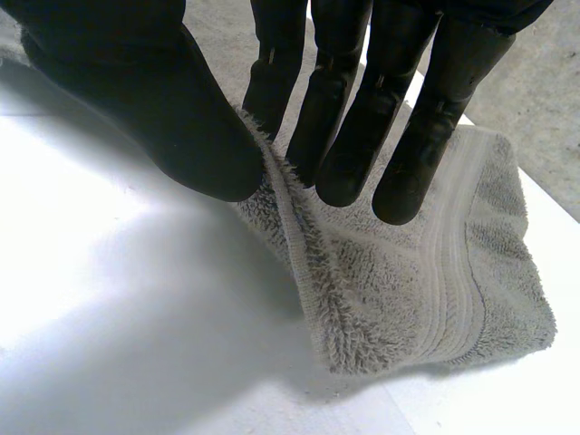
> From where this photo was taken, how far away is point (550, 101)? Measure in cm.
It's roughly 53.3 cm from the lens.
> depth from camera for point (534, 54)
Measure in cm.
Estimated at 53.8 cm.
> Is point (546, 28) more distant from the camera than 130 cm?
no
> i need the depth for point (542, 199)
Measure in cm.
It's roughly 52.8 cm from the lens.
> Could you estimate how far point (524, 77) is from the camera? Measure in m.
I'd estimate 0.551 m.
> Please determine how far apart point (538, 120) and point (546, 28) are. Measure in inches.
Approximately 5.2 in.
